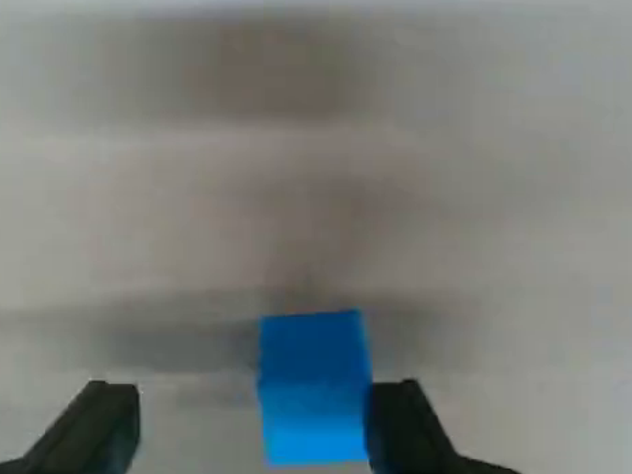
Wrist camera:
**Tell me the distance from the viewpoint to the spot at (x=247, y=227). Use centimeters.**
17.3

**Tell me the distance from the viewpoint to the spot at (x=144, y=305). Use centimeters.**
18.3

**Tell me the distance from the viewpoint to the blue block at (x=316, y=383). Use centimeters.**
15.6

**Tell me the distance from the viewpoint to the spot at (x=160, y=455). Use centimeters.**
21.4

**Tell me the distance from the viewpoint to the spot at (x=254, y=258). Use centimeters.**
17.8

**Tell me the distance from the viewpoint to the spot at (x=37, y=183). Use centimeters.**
16.3

